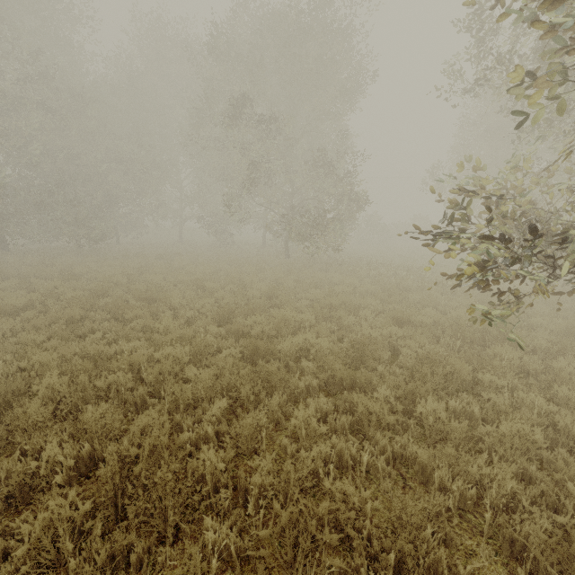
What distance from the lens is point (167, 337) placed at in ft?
20.3

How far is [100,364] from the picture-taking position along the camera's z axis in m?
5.83

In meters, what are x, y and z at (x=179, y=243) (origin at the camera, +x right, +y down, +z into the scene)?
(-10.46, -4.30, 27.78)

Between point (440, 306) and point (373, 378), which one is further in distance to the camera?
point (440, 306)

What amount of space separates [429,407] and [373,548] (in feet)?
6.34

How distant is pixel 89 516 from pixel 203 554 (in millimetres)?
1290

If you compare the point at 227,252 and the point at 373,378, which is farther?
the point at 227,252

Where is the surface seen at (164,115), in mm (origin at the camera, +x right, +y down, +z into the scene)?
(-9944, -13951, 23312)

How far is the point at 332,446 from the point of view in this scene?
3.82m

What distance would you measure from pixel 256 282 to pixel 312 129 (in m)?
13.7

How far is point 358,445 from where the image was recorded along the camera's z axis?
3.85 metres

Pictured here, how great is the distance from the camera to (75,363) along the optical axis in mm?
5711

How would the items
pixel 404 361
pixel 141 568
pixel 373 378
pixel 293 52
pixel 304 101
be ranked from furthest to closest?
pixel 304 101 > pixel 293 52 > pixel 404 361 > pixel 373 378 > pixel 141 568

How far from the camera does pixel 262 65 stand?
14.8 m

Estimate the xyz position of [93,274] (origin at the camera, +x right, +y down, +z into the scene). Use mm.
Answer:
(-8897, -599, 13211)

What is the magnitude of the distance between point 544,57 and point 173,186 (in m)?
26.6

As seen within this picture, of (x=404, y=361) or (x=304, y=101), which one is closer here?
(x=404, y=361)

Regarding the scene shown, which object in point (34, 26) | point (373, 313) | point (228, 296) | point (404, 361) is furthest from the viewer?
point (34, 26)

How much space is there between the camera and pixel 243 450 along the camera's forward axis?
388cm

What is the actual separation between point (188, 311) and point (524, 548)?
8059mm

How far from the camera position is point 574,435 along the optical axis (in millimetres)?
3836

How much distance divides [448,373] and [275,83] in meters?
18.4

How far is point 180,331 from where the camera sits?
637 centimetres
